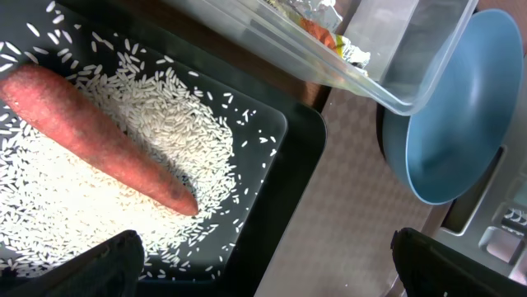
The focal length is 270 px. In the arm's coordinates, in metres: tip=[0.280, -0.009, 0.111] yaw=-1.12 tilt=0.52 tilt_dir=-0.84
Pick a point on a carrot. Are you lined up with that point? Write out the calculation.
Carrot: pixel (46, 101)
Going straight down, the gripper lands at: (185, 151)
Gap right in the image: about -0.068 m
Gap up in the image: about 0.043 m
Image right, in the arm's axes = (cos(yaw), sin(yaw)) = (cos(-1.12), sin(-1.12)) = (0.436, -0.900)
Image up, in the arm's axes = (-sin(yaw), cos(yaw)) = (0.900, 0.436)
Move = gap right * image right + gap up * image up = -0.068 * (0.436, -0.900) + 0.043 * (0.900, 0.436) = (0.009, 0.080) m
Target = tip + move = (0.280, -0.009) + (0.009, 0.080) = (0.289, 0.071) m
Length of the move = sqrt(0.009^2 + 0.080^2) = 0.081 m
Lined up (within 0.02 m)? 0.081 >= 0.02, so no
